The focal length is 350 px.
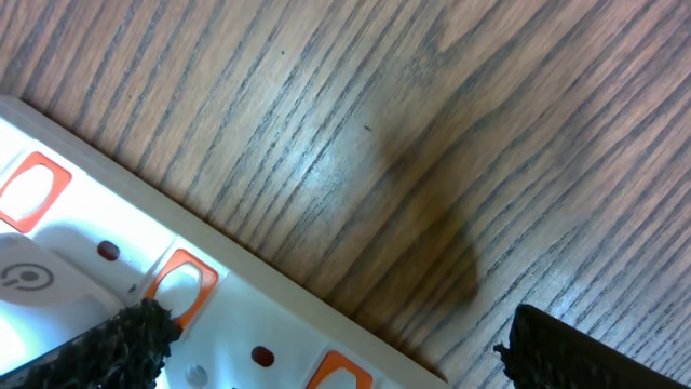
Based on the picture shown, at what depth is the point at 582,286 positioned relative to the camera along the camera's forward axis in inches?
4.27

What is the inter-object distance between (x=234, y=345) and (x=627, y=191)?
0.406 ft

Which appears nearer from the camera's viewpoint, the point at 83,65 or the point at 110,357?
the point at 110,357

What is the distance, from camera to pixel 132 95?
120 mm

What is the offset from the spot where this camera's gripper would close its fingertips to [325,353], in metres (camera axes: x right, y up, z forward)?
(-0.005, -0.011, 0.005)

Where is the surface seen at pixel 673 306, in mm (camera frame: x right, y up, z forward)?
(101, -35, 106)

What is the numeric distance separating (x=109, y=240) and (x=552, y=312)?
0.138m

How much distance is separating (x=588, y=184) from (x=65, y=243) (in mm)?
156

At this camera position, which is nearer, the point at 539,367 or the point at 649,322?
the point at 539,367

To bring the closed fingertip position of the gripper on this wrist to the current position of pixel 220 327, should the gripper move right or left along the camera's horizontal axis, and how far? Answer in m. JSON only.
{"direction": "left", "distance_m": 0.035}

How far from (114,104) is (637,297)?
18.2cm

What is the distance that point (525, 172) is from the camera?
0.106m

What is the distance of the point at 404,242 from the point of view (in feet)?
0.374

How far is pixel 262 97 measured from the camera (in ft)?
0.373

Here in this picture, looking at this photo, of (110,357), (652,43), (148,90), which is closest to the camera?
(110,357)

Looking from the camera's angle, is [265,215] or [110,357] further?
[265,215]

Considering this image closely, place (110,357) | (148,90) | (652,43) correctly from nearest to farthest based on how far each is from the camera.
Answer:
(110,357) < (652,43) < (148,90)

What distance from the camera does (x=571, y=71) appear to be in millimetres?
101

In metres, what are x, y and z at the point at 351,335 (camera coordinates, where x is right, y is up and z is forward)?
(0.003, -0.044, 0.108)

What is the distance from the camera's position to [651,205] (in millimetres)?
103

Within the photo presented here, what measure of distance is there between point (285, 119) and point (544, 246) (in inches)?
3.59

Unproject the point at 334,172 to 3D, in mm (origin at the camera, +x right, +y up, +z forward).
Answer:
(-3, 7, 114)

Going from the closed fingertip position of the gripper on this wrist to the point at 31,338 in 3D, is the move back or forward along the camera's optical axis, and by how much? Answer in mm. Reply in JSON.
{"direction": "back", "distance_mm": 19}

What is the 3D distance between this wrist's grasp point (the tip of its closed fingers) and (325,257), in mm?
27

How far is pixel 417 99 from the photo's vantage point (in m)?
0.108

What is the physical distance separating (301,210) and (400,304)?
4.5 centimetres

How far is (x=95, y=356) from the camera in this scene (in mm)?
68
